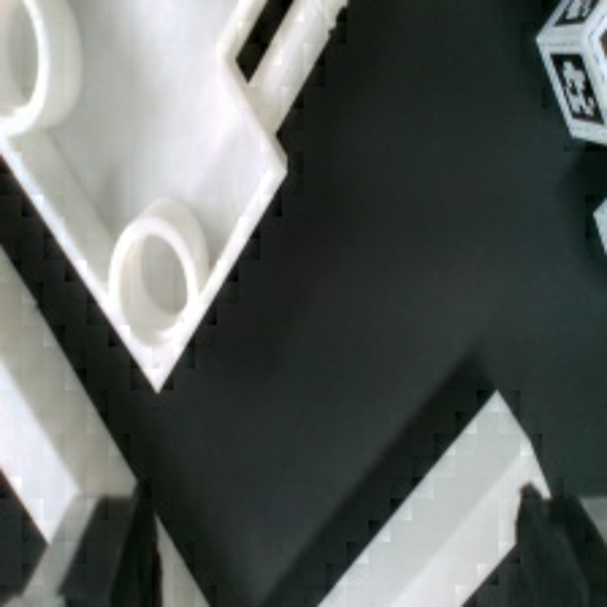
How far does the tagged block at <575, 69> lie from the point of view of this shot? I'd say 16.7 cm.
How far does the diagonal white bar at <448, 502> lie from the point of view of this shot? I'd say 19.7 cm.
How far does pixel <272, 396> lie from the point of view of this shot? I'd say 20.1 cm.
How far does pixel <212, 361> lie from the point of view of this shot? I'd say 19.7 cm.
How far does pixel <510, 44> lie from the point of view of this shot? I'd say 18.1 cm.
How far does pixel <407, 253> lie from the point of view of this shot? I'd say 19.4 cm.
